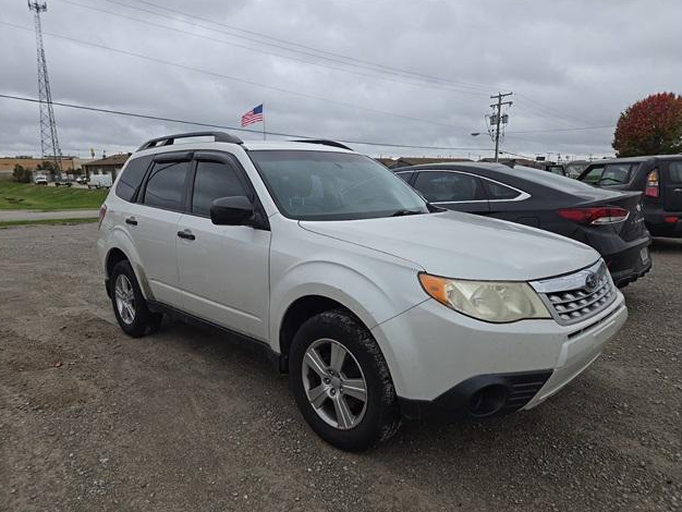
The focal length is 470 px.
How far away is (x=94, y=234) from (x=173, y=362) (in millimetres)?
10630

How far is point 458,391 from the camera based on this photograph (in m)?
2.16

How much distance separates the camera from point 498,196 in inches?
202

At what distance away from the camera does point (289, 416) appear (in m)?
3.01

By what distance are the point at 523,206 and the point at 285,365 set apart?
3160 mm

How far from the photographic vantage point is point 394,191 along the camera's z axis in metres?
3.71

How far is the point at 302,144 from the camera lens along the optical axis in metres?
3.87

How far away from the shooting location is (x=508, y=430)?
2847mm

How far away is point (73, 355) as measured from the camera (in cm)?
408

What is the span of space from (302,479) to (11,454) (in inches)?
66.7

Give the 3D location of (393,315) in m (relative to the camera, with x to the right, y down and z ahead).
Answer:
(0.26, 0.29, 2.26)

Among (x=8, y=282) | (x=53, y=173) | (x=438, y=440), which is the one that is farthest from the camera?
(x=53, y=173)

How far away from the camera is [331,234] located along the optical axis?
2700mm

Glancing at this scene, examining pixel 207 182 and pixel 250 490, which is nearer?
pixel 250 490

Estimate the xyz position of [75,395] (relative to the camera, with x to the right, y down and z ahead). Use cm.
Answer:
(-189, 100, 333)

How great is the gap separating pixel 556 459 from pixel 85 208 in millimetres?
30890

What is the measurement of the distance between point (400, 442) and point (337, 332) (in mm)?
803

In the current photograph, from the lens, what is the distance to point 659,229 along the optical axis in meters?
7.99

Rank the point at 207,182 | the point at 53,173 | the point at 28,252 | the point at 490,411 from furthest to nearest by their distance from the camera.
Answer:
the point at 53,173
the point at 28,252
the point at 207,182
the point at 490,411

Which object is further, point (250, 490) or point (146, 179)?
point (146, 179)

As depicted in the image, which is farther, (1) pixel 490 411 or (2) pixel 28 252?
(2) pixel 28 252

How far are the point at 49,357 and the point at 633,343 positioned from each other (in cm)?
512

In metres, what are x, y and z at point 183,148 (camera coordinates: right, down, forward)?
(-1.34, -0.91, 3.98)
